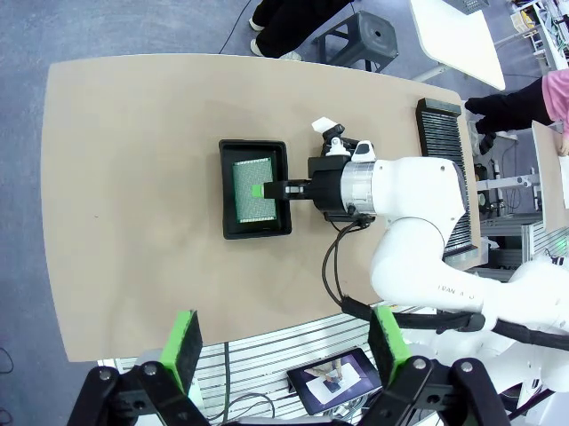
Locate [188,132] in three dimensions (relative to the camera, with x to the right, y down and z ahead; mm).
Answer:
(-188, -165, 589)

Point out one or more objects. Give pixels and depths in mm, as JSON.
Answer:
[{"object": "long black ribbed rack", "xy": [442, 119], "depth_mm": 858}, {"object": "green BCB", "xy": [251, 187], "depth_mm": 636}]

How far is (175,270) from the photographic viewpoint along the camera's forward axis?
57.5 centimetres

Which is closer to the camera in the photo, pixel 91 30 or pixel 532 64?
pixel 91 30

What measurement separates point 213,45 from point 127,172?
4.035ft

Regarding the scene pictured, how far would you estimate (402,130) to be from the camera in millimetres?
815

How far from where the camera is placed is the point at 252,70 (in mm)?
645

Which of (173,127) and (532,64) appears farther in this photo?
(532,64)

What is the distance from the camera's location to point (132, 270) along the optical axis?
1.777 feet

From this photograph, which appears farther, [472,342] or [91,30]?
[91,30]

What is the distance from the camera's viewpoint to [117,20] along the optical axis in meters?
1.255

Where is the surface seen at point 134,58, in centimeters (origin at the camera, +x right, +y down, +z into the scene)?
(-30.4, -32.3, 54.3)

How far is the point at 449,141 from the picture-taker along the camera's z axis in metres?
0.867

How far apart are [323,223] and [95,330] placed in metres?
0.526

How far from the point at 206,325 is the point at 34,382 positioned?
130.3cm

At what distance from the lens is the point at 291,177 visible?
2.220 feet

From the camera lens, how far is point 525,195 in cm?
288.5

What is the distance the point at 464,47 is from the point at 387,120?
65.3 cm
